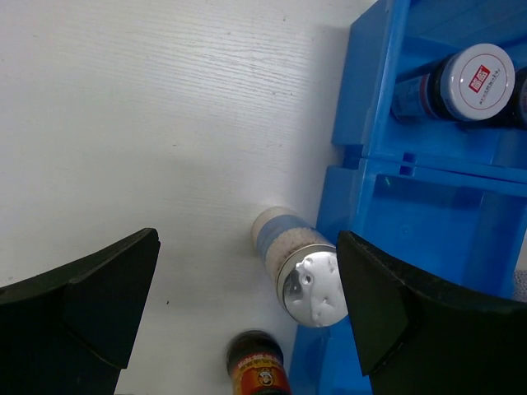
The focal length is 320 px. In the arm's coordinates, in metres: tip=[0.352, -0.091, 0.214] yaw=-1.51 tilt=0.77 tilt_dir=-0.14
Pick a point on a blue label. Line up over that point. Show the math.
Blue label: pixel (281, 224)
Going straight down, the gripper lands at: (218, 190)
Gap right in the image ~ 0.053 m
Gap up in the image ~ -0.024 m
Image right, in the arm's axes = (cos(yaw), sin(yaw)) = (cos(-1.51), sin(-1.51)) = (0.061, -0.998)
Image up, in the arm's axes = (-sin(yaw), cos(yaw)) = (0.998, 0.061)
Move = gap right * image right + gap up * image up = 0.053 * (0.061, -0.998) + (-0.024) * (0.998, 0.061) = (-0.021, -0.054) m
Target = tip + move = (0.352, -0.091) + (-0.021, -0.054) = (0.331, -0.145) m
Distance to move = sqrt((-0.021)**2 + (-0.054)**2) = 0.058 m
Lined up before moving (within 0.02 m)? 0.058 >= 0.02, so no
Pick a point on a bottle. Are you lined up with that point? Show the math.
Bottle: pixel (467, 86)
Going straight down, the gripper lands at: (218, 190)
Gap right in the image ~ 0.199 m
Gap up in the image ~ 0.094 m
Image right, in the arm's axes = (cos(yaw), sin(yaw)) = (cos(-1.51), sin(-1.51)) = (0.061, -0.998)
Image up, in the arm's axes = (-sin(yaw), cos(yaw)) = (0.998, 0.061)
Move = gap right * image right + gap up * image up = 0.199 * (0.061, -0.998) + 0.094 * (0.998, 0.061) = (0.106, -0.193) m
Target = tip + move = (0.352, -0.091) + (0.106, -0.193) = (0.458, -0.284) m
Distance to move = sqrt(0.106**2 + (-0.193)**2) = 0.220 m
Lined up (within 0.02 m)? 0.220 >= 0.02, so no
